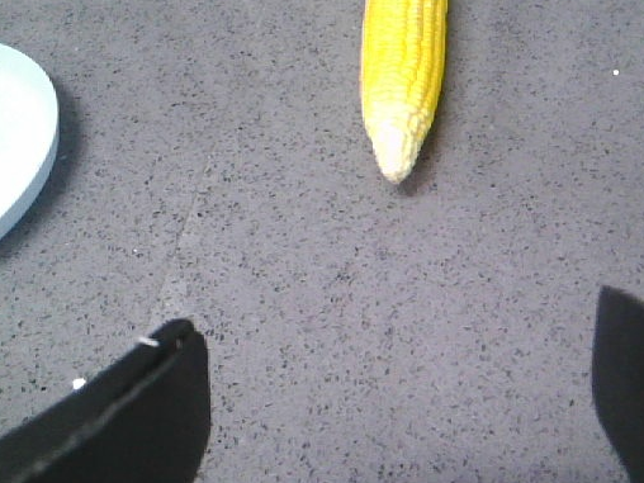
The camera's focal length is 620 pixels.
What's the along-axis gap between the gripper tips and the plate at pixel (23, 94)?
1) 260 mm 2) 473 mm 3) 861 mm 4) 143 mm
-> 1
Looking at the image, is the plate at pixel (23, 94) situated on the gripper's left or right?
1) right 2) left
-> 2
